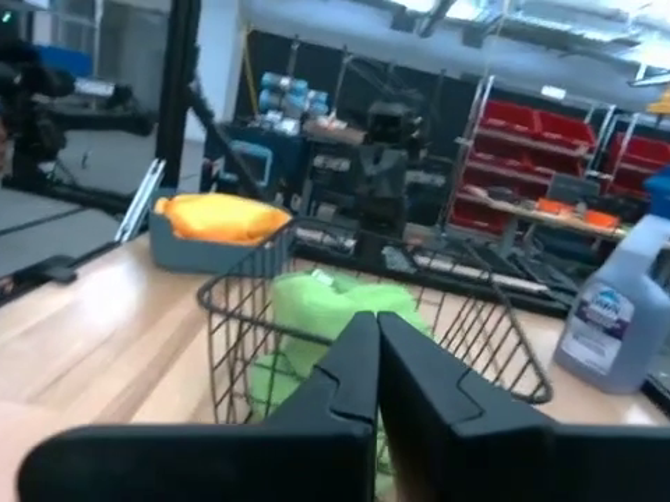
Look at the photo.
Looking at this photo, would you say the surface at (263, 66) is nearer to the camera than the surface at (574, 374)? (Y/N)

N.

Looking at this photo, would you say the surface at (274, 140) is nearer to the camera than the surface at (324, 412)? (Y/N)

N.

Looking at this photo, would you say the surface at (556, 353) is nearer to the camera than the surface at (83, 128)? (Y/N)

Y.

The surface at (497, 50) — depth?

Roughly 423.3cm.

